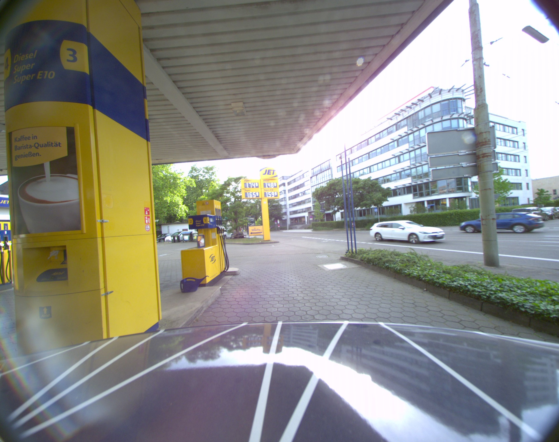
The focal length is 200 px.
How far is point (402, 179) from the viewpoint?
122 ft

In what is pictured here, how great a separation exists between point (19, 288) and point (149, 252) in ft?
3.59

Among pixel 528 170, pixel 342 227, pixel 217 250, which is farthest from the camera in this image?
pixel 528 170

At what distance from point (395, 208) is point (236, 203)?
121ft

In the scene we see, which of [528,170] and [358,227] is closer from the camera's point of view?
[358,227]

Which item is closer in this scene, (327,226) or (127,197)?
(127,197)

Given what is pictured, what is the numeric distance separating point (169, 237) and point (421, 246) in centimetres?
2997

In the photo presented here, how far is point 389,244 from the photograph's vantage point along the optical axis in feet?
45.0

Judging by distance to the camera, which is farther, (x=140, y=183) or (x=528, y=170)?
(x=528, y=170)

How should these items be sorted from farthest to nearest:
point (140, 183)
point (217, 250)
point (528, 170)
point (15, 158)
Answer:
1. point (528, 170)
2. point (217, 250)
3. point (140, 183)
4. point (15, 158)

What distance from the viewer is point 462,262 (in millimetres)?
7774

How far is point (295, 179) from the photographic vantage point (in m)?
76.6

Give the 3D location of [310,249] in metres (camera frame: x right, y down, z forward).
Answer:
(2.11, 1.86, 13.72)

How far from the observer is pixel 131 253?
240cm

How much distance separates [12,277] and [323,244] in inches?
640

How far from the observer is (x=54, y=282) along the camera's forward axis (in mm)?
1974

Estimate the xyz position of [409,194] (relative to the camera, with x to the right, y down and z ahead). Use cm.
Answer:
(2361, -524, 3595)

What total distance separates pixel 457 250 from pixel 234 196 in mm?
22710

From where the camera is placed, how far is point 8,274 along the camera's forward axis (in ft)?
5.84

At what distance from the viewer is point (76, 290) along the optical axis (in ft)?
5.88

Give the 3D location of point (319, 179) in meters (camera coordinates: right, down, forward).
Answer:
(12.19, -13.66, 60.73)

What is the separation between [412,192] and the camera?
35539 mm

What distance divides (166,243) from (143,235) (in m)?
29.3
